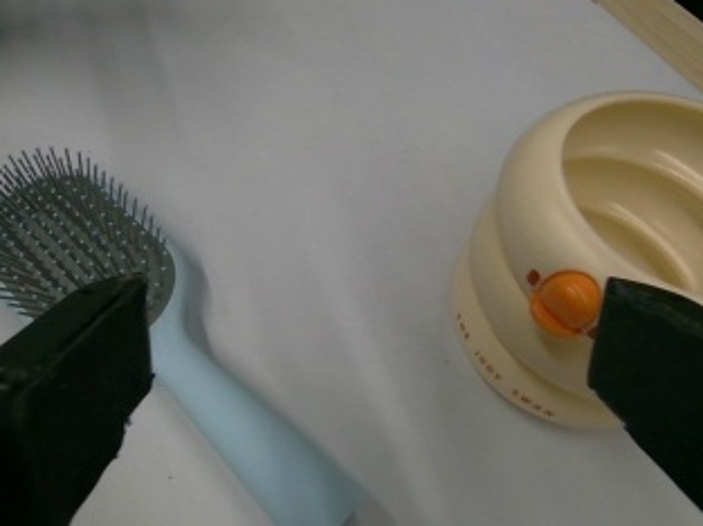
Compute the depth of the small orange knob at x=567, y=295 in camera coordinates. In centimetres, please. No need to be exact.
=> 14 centimetres or so.
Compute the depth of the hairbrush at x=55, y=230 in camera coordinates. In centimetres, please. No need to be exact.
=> 22 centimetres or so.
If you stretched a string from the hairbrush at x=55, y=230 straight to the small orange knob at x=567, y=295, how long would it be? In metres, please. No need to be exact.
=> Around 0.21 metres.
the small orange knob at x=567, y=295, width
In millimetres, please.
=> Around 20 millimetres across.
